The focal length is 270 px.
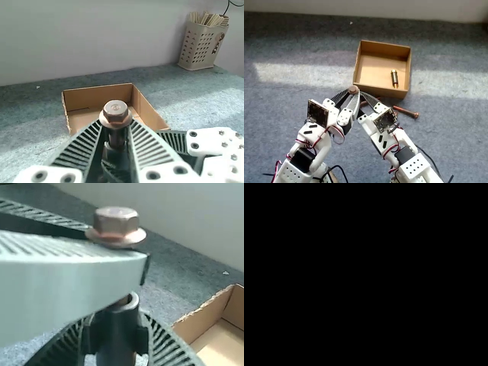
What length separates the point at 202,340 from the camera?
29.1 cm

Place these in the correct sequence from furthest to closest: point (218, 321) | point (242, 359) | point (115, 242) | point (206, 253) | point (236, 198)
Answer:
point (206, 253)
point (236, 198)
point (218, 321)
point (242, 359)
point (115, 242)

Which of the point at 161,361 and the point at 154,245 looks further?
the point at 154,245

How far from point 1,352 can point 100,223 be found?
21.4 centimetres

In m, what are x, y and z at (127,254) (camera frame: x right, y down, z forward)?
(0.002, -0.006, 0.087)

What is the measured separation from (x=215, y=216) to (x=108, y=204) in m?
0.246

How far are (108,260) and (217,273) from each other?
39.3cm

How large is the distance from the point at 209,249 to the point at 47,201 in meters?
0.369

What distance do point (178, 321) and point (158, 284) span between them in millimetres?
150

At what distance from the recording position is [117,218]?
0.268 feet

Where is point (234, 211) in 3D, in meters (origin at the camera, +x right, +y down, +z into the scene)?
(0.183, -0.103, 0.424)

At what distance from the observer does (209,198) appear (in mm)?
443

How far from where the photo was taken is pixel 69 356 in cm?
9.5

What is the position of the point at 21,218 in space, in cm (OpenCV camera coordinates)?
(-3.2, -1.8, 8.7)

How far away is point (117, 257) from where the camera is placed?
0.078 m

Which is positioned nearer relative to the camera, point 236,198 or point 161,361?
point 161,361

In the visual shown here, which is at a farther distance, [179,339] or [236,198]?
[236,198]

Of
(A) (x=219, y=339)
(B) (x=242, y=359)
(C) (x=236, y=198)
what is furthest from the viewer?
(C) (x=236, y=198)

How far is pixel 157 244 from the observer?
0.495 metres

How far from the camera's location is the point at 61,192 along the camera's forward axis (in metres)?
0.673

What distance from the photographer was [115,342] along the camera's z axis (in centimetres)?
11.3

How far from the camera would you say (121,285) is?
0.268 ft

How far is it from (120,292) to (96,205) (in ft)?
1.842
